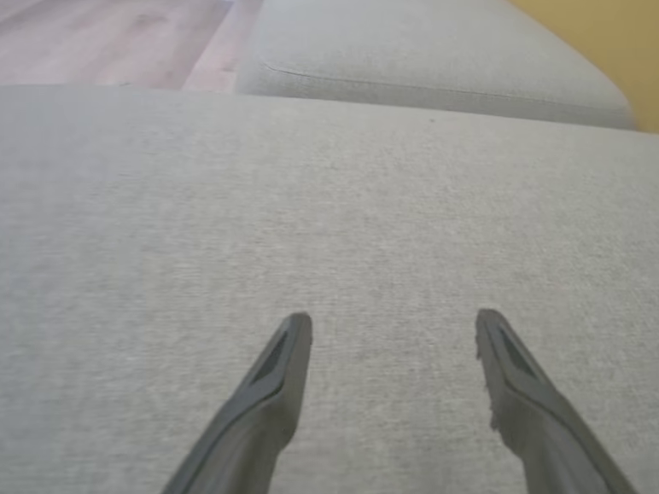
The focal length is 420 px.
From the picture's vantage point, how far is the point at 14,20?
1.664m

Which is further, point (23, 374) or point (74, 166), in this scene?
point (74, 166)

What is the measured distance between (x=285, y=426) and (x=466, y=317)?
10.7 cm

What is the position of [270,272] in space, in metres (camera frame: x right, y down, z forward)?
(-0.025, 0.011, 0.183)

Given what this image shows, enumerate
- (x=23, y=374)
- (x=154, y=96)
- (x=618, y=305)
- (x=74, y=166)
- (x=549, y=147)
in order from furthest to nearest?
(x=154, y=96) → (x=549, y=147) → (x=74, y=166) → (x=618, y=305) → (x=23, y=374)

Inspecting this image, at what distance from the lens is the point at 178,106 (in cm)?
32.5

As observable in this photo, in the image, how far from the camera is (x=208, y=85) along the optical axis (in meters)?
1.321

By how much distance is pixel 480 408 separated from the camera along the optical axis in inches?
5.36

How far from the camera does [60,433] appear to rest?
0.433 feet

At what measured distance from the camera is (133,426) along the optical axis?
133mm

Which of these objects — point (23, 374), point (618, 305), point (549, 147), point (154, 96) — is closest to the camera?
point (23, 374)

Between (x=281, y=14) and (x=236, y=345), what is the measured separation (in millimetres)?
623

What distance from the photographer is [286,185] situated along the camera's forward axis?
0.769 feet

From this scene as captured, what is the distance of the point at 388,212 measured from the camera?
21.8 centimetres

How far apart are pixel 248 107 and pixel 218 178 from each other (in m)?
0.110

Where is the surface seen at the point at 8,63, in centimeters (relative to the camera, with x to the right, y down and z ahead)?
(-91.9, -52.6, 134.9)

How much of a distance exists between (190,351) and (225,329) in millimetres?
14

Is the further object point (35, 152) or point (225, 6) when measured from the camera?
point (225, 6)

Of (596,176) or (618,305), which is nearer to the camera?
(618,305)

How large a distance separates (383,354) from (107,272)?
0.117m

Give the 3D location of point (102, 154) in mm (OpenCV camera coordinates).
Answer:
(-126, -51, 258)

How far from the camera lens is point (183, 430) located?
0.132 metres
